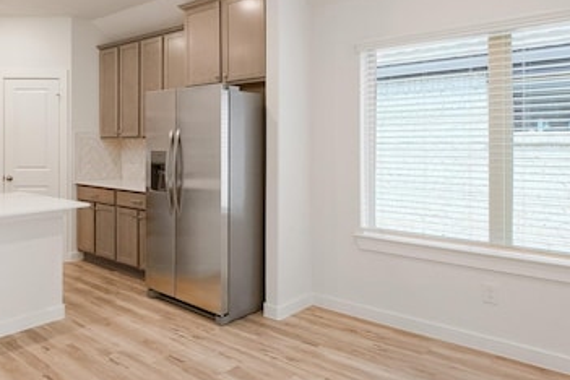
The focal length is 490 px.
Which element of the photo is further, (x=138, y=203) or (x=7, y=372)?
(x=138, y=203)

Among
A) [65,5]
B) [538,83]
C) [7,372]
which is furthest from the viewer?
[65,5]

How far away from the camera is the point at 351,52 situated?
3.79 metres

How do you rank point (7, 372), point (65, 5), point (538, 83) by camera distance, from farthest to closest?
point (65, 5) → point (538, 83) → point (7, 372)

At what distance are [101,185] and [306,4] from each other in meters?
2.76

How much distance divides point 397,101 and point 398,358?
5.81 feet

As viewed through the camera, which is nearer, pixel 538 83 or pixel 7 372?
pixel 7 372

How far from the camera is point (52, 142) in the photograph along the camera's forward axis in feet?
16.5

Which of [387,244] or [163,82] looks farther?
[163,82]

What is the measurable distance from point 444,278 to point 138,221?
105 inches

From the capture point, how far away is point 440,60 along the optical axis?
354 cm

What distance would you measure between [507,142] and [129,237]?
10.8 feet

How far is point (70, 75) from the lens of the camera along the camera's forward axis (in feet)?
16.4

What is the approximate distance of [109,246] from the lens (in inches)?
191

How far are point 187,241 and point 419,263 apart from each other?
169 centimetres

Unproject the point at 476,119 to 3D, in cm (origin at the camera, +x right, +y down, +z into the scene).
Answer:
(125, -49, 346)

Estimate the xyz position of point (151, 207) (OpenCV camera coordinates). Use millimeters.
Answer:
(-1132, 141, 4004)

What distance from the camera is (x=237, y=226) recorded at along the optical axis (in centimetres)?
366

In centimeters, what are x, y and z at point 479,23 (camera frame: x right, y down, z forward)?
(123, -109, 328)

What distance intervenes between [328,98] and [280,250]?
1.26 metres

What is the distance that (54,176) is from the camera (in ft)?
16.6

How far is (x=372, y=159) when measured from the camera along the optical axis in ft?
12.7

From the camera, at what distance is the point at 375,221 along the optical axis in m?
3.92
